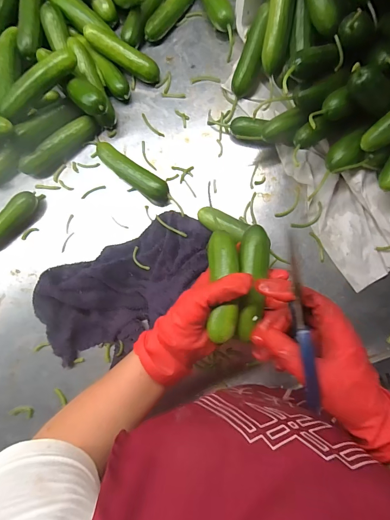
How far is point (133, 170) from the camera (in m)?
0.44
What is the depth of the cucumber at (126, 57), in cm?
45.7
